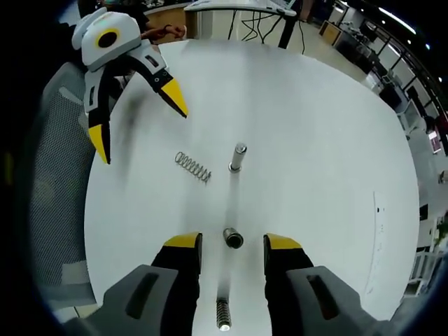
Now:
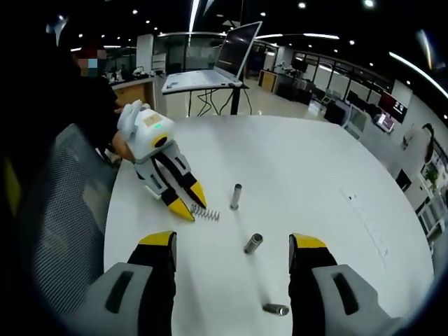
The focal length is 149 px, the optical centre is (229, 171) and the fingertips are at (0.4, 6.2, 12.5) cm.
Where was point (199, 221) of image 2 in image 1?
[183, 176]
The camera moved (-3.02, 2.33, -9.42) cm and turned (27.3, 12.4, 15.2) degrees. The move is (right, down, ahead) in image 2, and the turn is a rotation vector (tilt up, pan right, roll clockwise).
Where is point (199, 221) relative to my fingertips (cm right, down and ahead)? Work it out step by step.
In image 1: (183, 176)
Lens distortion: small
Corrected for the turn = (183, 176) rotated by (-27.3, -12.4, -15.2) degrees = (147, 281)
Parallax in y = 281 - 221 = 60 px
Pixels from centre = 281 - 171 = 110 px
Depth = (focal length · move down - pixels from centre · move ahead) / parallax = (149 · 2.33 - 110 · (-9.42)) / 60 = (347.17 - (-1036.2)) / 60 = 1383.37 / 60 = 23.1 cm
Right of the camera ≈ -5.0 cm
Down from the camera ≈ 8.3 cm
From the fingertips = (right, down, depth) - fingertips = (-5.0, 8.3, 23.1) - (0.4, 6.2, 12.5) = (-5.4, 2.1, 10.6) cm
Between the fingers? no
